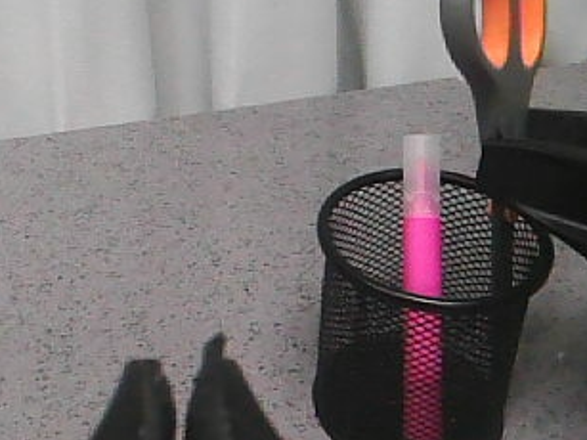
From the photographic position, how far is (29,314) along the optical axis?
0.46 meters

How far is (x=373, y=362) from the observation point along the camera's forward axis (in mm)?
376

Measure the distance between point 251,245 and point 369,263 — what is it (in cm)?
12.1

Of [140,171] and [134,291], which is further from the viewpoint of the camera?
[140,171]

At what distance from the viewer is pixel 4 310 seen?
18.23 inches

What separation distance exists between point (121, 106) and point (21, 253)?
150mm

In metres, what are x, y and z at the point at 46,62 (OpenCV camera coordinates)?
(-0.156, -0.100, 0.581)

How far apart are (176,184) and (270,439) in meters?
0.48

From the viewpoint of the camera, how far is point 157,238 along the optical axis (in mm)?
521

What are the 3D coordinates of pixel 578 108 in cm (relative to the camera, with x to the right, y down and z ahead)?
(19.1, -7.7, 66.5)

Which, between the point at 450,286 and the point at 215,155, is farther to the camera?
the point at 215,155

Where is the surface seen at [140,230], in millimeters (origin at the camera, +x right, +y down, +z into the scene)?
(-86, 6, 525)

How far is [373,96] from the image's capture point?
0.67m

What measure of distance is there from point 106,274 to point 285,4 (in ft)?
0.77

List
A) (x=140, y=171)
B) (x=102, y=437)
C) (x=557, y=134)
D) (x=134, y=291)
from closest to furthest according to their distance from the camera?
(x=102, y=437), (x=557, y=134), (x=134, y=291), (x=140, y=171)

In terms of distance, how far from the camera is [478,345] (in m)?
0.36

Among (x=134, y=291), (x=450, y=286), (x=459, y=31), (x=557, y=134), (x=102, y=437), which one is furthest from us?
(x=134, y=291)

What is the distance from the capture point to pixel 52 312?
46.4 cm

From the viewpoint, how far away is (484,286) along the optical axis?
1.301ft

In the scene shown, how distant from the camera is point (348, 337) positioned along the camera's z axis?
37.7cm

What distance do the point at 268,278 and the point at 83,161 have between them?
0.520 ft

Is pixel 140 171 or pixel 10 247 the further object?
pixel 140 171

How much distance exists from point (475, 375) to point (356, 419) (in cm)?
5.4
